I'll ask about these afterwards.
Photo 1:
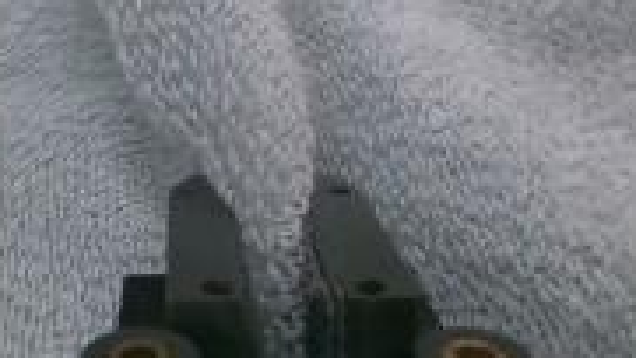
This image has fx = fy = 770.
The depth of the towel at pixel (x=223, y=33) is 109 mm.
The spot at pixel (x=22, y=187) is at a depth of 115 mm.
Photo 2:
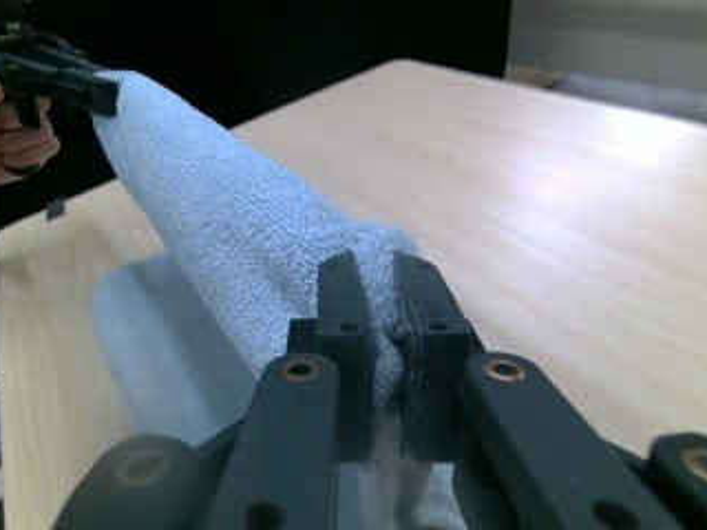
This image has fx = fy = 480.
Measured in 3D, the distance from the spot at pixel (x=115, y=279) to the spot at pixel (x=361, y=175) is 248 mm.
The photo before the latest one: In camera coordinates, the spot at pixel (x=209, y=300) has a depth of 78 mm.
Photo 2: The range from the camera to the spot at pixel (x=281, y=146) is 558 mm.
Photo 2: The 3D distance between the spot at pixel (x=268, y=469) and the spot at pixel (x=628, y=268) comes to 330 mm.
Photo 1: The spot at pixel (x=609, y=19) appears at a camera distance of 129 mm.
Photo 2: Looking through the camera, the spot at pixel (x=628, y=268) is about 322 mm away.
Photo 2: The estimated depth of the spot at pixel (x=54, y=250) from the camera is 477 mm.
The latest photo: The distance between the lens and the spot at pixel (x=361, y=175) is 475 mm.
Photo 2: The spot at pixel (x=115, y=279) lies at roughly 414 mm from the camera.
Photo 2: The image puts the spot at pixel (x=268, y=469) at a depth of 51 mm.
